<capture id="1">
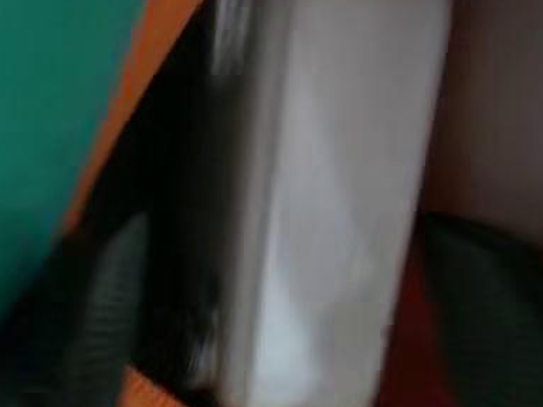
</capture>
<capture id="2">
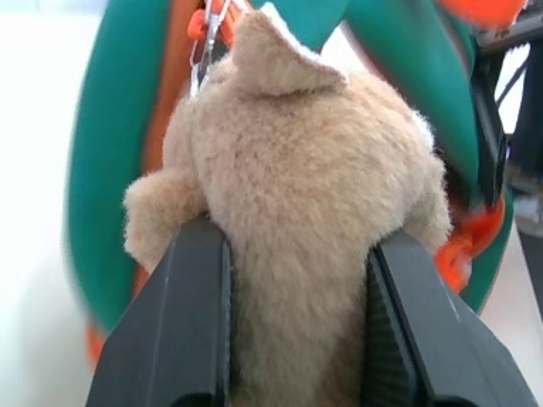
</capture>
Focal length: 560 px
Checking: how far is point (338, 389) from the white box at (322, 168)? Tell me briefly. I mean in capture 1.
It's about 3.6 cm.

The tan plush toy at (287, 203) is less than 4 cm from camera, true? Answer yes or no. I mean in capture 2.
no

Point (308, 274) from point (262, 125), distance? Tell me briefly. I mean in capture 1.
I get 2.3 cm.

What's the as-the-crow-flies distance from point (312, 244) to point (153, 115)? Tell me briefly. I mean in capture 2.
Straight line: 8.8 cm.

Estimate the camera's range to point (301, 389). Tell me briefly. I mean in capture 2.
The depth is 7.6 cm.

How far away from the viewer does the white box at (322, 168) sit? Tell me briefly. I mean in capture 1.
I'd say 7.8 cm.

